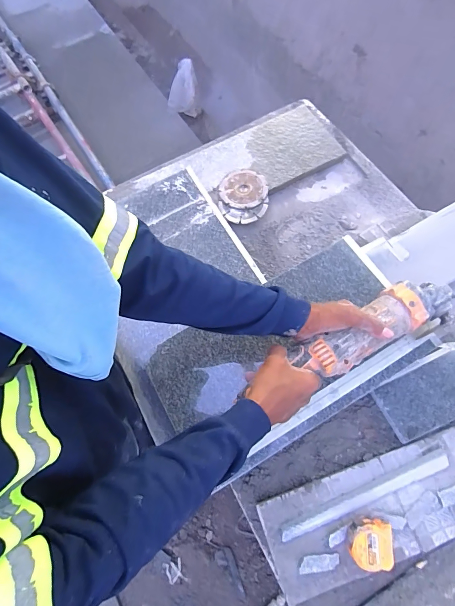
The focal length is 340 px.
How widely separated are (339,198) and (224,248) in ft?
0.915

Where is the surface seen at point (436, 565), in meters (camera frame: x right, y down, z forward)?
(0.294, 0.370, 0.467)

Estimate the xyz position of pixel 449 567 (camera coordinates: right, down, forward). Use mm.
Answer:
(312, 372, 466)

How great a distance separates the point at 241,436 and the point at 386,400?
0.967 feet

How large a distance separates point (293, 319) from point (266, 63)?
1703 mm

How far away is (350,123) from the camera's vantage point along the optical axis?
1.375 m

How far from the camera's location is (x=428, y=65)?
1.015 meters

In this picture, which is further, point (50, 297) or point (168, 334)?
point (168, 334)

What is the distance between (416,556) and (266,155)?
776 millimetres

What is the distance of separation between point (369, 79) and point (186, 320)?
1272mm

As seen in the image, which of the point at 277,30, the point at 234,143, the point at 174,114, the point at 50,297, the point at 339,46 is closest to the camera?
the point at 50,297

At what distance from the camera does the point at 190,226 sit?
691mm

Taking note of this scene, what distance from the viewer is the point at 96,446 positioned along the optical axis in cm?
38.3

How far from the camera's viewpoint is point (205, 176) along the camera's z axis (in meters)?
0.757

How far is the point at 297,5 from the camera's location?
4.317 ft

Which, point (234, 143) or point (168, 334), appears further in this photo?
point (234, 143)

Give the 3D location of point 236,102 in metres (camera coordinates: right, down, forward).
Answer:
(0.059, -1.246, 2.108)

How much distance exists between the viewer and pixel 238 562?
3.607ft

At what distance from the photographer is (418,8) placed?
3.188 feet

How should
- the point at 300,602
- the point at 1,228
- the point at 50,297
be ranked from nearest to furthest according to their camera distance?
1. the point at 1,228
2. the point at 50,297
3. the point at 300,602

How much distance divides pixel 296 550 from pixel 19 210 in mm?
543

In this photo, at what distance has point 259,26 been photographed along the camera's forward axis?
62.49 inches

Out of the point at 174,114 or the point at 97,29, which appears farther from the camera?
the point at 97,29
